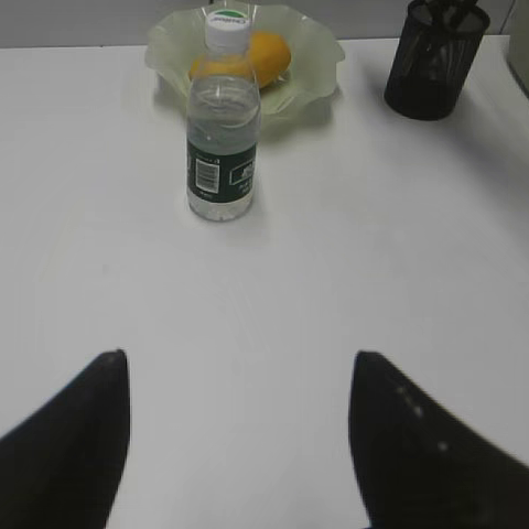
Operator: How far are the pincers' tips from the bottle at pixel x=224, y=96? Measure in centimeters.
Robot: 30.3 centimeters
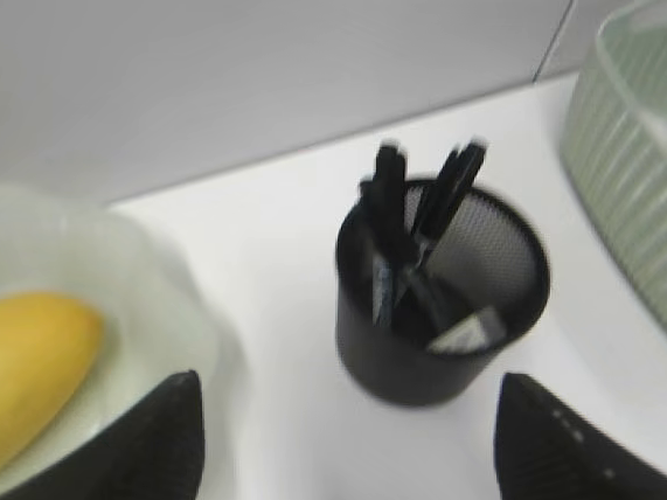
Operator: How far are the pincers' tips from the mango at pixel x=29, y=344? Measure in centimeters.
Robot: 17.8 centimeters
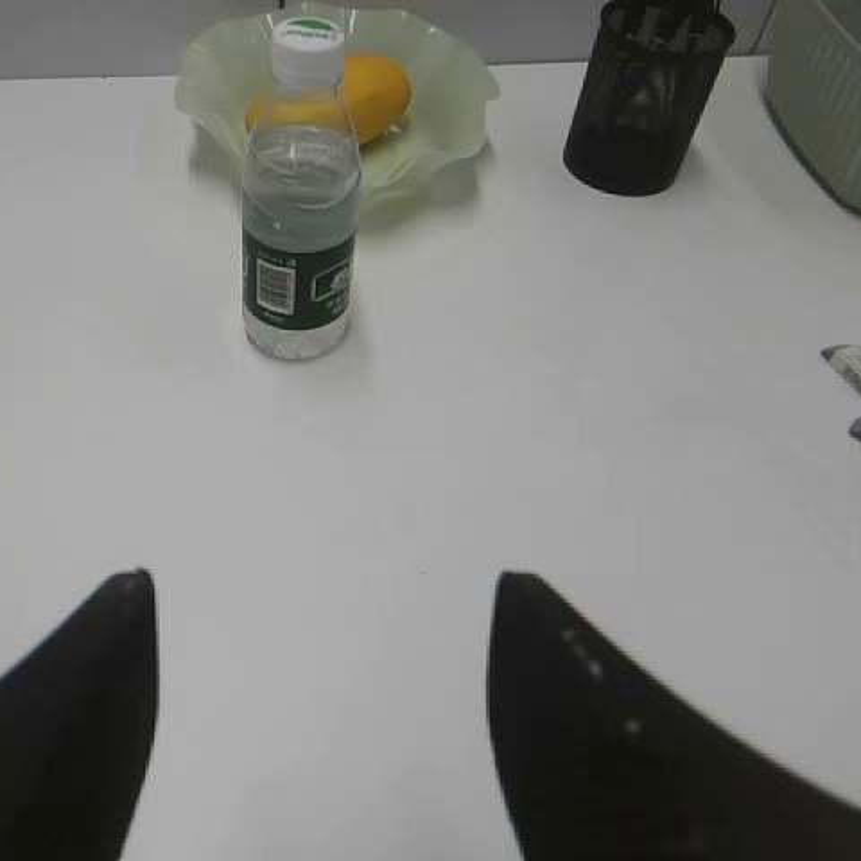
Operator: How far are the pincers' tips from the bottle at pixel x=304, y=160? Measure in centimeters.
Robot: 30.3 centimeters
